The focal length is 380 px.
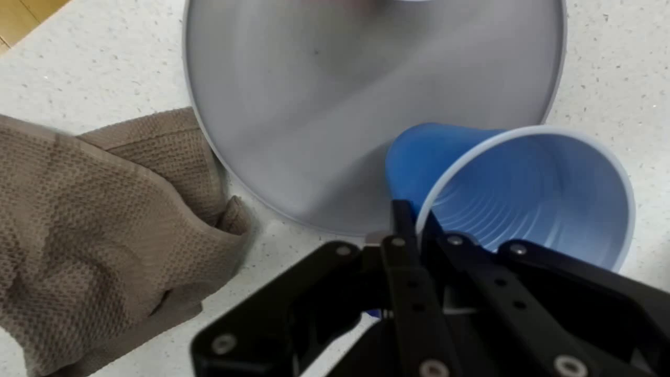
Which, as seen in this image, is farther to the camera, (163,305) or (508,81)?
(163,305)

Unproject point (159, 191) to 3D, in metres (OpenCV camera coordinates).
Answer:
(-0.134, 0.002, 0.289)

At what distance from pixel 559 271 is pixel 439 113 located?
0.657 feet

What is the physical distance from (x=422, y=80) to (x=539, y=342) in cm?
23.6

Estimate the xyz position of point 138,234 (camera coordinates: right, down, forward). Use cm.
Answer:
(-15.7, 3.6, 30.2)

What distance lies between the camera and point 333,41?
0.268 metres

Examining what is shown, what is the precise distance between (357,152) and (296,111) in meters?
0.056

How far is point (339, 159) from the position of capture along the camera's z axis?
0.302 metres

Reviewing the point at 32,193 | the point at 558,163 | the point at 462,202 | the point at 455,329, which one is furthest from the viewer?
the point at 32,193

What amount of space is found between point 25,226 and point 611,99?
0.451 m

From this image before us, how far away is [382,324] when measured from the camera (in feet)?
0.308

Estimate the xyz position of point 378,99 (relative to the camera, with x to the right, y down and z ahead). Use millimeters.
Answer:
(31, -67, 286)

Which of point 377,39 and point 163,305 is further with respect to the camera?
point 163,305

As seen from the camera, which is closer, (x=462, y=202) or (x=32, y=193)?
(x=462, y=202)

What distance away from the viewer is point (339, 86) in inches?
11.07

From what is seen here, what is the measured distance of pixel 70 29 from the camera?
0.261 m

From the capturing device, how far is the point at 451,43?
273 millimetres

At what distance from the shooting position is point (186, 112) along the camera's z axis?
0.281 m

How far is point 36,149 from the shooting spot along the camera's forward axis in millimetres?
280

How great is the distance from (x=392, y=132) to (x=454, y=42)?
0.252ft

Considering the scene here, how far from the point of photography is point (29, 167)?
28.2cm

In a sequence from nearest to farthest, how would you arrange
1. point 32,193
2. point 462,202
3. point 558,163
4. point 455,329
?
point 455,329, point 558,163, point 462,202, point 32,193

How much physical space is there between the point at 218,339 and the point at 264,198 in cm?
22.2
